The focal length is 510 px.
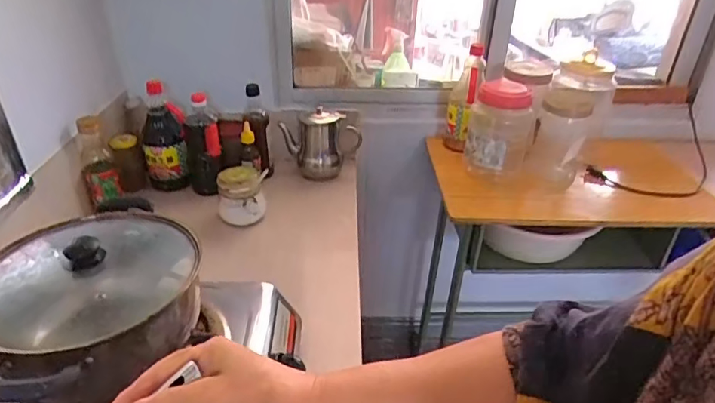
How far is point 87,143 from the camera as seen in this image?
976mm

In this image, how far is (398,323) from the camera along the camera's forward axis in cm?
162.2

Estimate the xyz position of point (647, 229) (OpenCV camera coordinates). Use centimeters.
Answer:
(59.7, 5.8, 104.2)

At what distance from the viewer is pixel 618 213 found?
1036 millimetres

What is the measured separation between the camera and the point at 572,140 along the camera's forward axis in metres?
1.090

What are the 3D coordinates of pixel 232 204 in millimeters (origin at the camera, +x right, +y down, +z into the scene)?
(-256, 5, 1039)

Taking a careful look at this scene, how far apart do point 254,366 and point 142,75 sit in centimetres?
100.5

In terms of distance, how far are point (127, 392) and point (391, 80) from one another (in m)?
1.062

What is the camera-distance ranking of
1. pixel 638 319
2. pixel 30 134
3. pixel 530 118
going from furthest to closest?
pixel 30 134 > pixel 530 118 > pixel 638 319

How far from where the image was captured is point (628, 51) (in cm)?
134.5

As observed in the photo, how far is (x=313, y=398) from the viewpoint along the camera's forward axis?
13.07 inches

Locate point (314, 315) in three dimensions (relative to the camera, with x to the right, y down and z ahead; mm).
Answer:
(-137, 358, 1598)

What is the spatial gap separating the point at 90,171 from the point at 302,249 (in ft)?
2.007

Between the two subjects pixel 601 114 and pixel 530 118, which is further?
pixel 601 114

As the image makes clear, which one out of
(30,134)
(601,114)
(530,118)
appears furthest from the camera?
(30,134)

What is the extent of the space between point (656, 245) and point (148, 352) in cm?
99.8

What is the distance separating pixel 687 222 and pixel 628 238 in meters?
0.112

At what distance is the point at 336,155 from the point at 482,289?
0.662 metres

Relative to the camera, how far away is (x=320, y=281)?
60.60 inches

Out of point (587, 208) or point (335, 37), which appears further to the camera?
point (335, 37)

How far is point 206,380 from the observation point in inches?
12.69

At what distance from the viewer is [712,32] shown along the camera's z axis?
1.168 metres

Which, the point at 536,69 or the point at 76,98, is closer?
the point at 536,69
